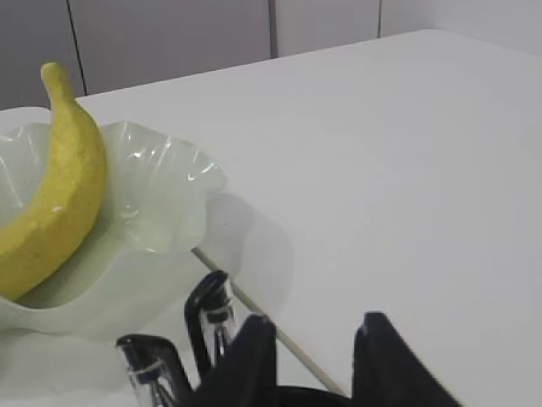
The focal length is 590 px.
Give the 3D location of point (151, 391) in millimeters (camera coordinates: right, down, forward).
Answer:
(-30, 47, 150)

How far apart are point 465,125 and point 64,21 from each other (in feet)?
2.815

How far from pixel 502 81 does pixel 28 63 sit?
87.4 cm

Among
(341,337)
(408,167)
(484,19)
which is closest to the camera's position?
(341,337)

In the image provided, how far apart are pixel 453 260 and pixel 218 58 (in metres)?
1.055

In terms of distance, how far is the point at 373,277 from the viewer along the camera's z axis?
38.0 centimetres

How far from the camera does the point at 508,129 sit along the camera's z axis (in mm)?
586

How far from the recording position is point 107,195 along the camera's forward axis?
44.9 cm

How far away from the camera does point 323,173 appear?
515mm

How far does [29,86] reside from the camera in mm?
1184

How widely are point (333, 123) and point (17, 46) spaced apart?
0.776 m

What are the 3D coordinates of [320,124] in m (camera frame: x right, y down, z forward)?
(0.052, -0.083, 0.616)

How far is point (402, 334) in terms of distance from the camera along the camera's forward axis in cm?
33.2

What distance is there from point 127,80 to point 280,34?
0.371m

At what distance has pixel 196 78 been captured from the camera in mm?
763

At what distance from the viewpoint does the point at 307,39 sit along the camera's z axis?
4.272ft

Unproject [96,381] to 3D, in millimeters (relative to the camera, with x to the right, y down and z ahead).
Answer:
(-89, 92, 314)

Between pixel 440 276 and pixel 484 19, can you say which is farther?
pixel 484 19

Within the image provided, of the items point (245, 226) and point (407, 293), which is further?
point (245, 226)

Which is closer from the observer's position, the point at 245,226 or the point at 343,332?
the point at 343,332

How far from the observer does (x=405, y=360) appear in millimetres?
94

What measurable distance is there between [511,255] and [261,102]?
1.204 ft

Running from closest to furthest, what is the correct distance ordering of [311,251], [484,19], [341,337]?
[341,337] → [311,251] → [484,19]
